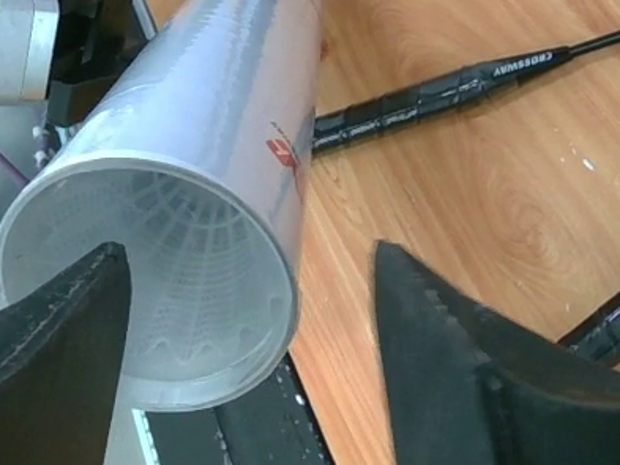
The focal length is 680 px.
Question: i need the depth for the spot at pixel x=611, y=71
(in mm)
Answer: Roughly 386mm from the viewpoint.

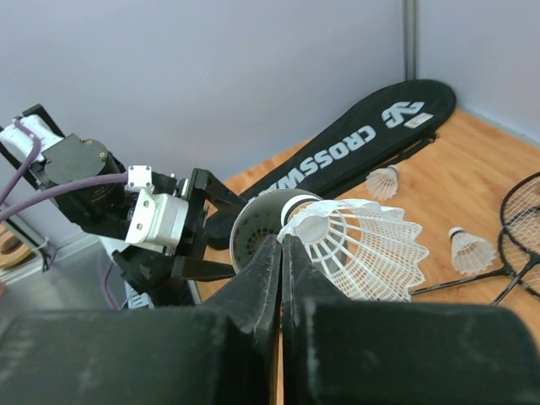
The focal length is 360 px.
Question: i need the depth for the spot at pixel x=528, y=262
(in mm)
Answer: Roughly 516mm from the viewpoint.

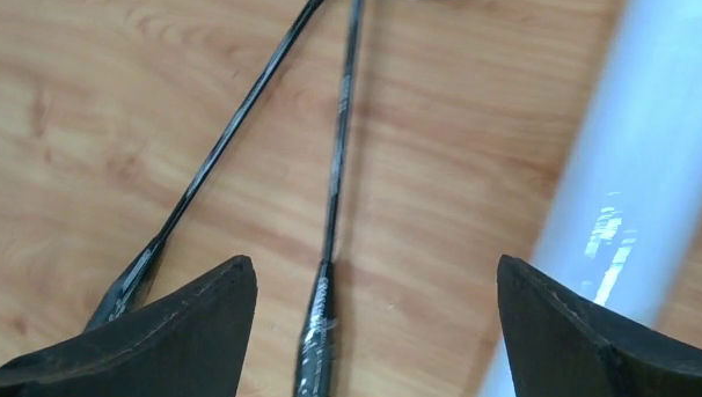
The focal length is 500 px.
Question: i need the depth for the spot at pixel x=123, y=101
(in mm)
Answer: Roughly 363mm from the viewpoint.

